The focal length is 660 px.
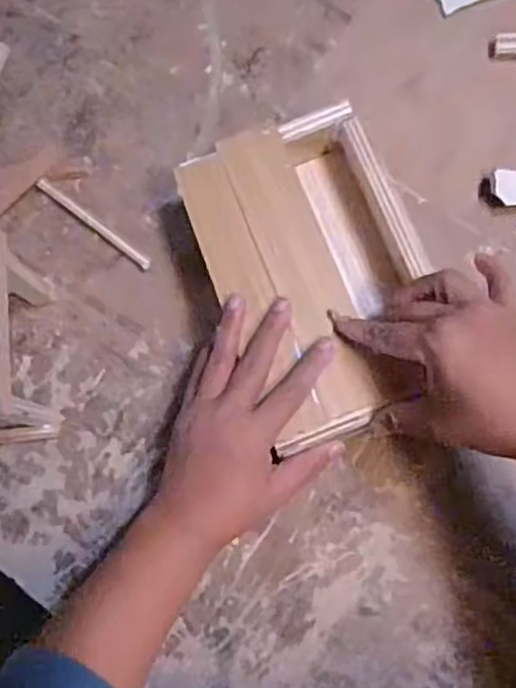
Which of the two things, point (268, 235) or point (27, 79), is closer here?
point (268, 235)

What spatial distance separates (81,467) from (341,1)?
424mm

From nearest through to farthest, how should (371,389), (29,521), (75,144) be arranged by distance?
1. (371,389)
2. (29,521)
3. (75,144)

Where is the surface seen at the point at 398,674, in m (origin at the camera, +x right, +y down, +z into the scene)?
(0.097, 0.230, 0.450)

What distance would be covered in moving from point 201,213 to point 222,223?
1.7 centimetres

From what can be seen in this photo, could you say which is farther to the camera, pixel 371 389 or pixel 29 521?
pixel 29 521

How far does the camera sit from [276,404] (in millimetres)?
427

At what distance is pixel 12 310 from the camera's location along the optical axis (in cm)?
51.7

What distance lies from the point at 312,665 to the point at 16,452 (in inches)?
10.58

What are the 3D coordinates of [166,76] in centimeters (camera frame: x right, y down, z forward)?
(-7.7, -21.9, 55.5)

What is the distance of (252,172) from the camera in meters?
0.472

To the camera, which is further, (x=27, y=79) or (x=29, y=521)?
(x=27, y=79)

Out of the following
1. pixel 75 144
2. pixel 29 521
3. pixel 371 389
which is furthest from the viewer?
pixel 75 144

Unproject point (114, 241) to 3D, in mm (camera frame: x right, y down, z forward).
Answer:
(-115, -80, 521)

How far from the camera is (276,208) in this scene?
0.468 meters

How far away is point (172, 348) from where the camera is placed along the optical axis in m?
0.505

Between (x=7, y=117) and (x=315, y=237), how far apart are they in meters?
0.286

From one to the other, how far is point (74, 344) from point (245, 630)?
250mm

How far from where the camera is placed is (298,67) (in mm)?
544

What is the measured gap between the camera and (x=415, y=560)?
1.531 ft

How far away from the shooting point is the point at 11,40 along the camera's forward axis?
56.4 cm

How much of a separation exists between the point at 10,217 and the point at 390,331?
31.9 cm

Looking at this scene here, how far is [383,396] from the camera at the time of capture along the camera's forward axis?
430mm
